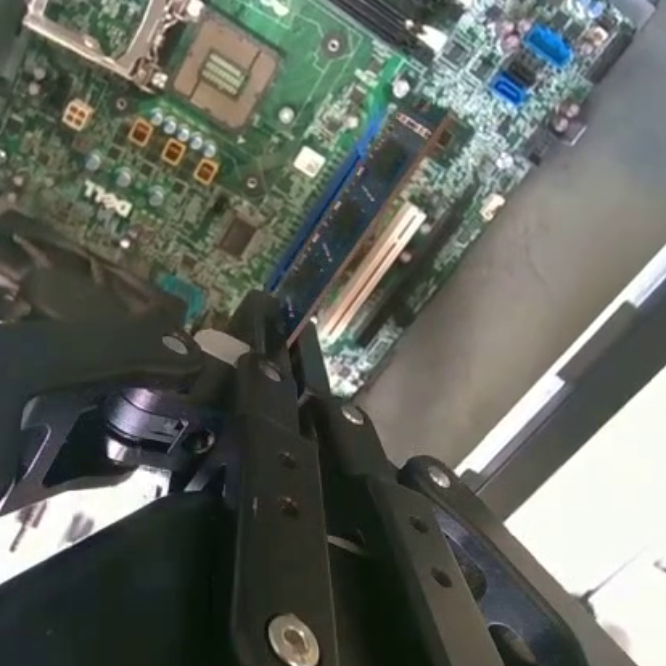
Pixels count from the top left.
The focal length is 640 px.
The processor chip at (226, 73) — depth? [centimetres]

About 30.7 cm from the camera.

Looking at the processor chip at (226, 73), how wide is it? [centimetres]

4.0 cm or so.

